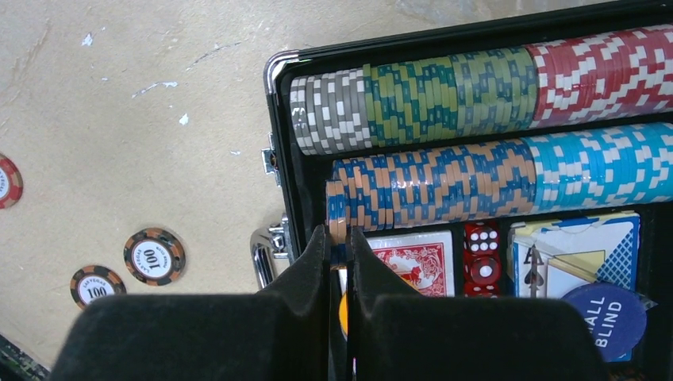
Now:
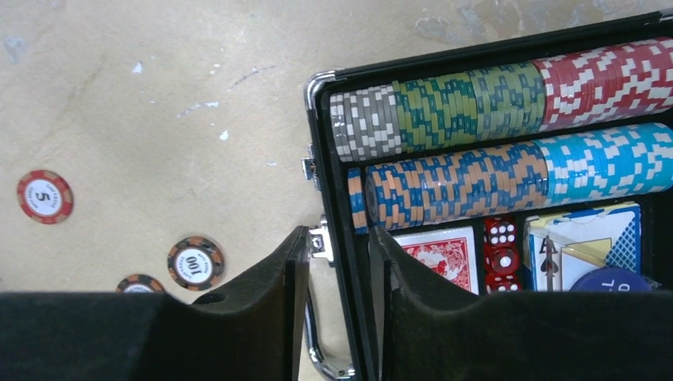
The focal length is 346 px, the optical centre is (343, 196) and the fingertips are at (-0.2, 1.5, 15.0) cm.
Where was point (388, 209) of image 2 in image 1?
[353, 211]
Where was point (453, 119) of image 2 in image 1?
[430, 111]
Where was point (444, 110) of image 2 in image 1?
[420, 100]
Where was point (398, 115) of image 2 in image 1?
[366, 104]
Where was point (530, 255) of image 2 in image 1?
[513, 266]
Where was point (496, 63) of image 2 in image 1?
[484, 47]
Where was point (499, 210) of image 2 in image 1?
[480, 216]
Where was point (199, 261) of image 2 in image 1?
[157, 254]
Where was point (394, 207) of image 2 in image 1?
[360, 208]
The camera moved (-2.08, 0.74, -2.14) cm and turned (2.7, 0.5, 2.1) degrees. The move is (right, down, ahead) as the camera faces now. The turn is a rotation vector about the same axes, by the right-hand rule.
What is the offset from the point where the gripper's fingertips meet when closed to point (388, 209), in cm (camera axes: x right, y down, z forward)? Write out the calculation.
Same point in image 1: (353, 211)
Lens distortion: small
Corrected for the turn = (353, 211) rotated by (-2.7, -0.5, -2.1) degrees = (351, 227)
Shift in x = 351 − 388 = -37 px
Pixels from centre = 351 − 343 = 8 px
Depth = (focal length × move right − pixels from centre × move ahead) ÷ shift = (346 × (-2.08) − 8 × (-2.14)) ÷ (-37) = (-719.68 − (-17.12)) ÷ (-37) = -702.56 ÷ (-37) = 19.0 cm
Right of the camera = (x − centre x) × depth ÷ focal length = (388 − 343) × 19.0 ÷ 346 = 2.5 cm
Down from the camera = (y − centre y) × depth ÷ focal length = (209 − 196) × 19.0 ÷ 346 = 0.7 cm
From the fingertips = (right, down, depth) − fingertips = (2.5, 0.7, 19.0) − (-0.2, 1.5, 15.0) = (2.7, -0.8, 4.0) cm
Is that point where the fingertips would close? no
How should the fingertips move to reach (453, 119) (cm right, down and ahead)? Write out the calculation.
Same point in image 1: (430, 111)
Lens distortion: small
Corrected for the turn = (430, 111) rotated by (-2.7, -0.5, -2.1) degrees = (423, 125)
Shift in x = 423 − 453 = -30 px
Pixels from centre = 423 − 343 = 80 px
Depth = (focal length × move right − pixels from centre × move ahead) ÷ shift = (346 × (-2.08) − 80 × (-2.14)) ÷ (-30) = (-719.68 − (-171.2)) ÷ (-30) = -548.48 ÷ (-30) = 18.3 cm
Right of the camera = (x − centre x) × depth ÷ focal length = (453 − 343) × 18.3 ÷ 346 = 5.8 cm
Down from the camera = (y − centre y) × depth ÷ focal length = (119 − 196) × 18.3 ÷ 346 = -4.1 cm
From the fingertips = (right, down, depth) − fingertips = (5.8, -4.1, 18.3) − (-0.2, 1.5, 15.0) = (6.0, -5.6, 3.3) cm
Is that point where the fingertips would close? no
